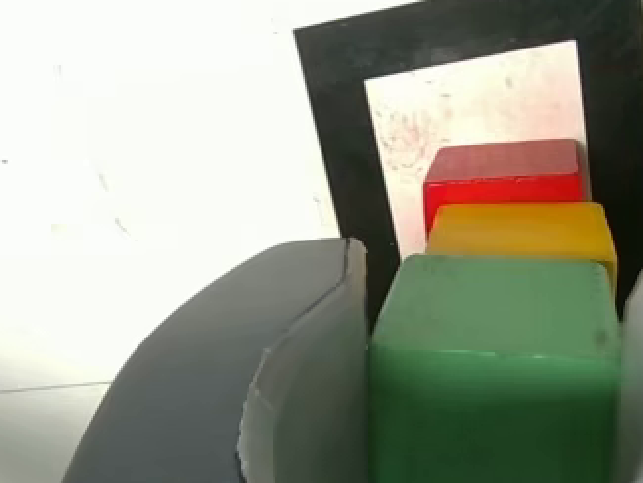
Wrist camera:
1. Compare the red cube @ 505,177 with the surface at 275,127: which one is closer to the camera?
(A) the red cube @ 505,177
(B) the surface at 275,127
(A) the red cube @ 505,177
2. Which of the surface at 459,222 or the surface at 60,222 is the shorter distance from the camera?
(A) the surface at 459,222
(B) the surface at 60,222
(A) the surface at 459,222
3. Measure how far the red cube @ 505,177 and the surface at 145,238 are from each other.
(A) 51 cm
(B) 13 cm
(C) 26 cm
(D) 99 cm
(B) 13 cm
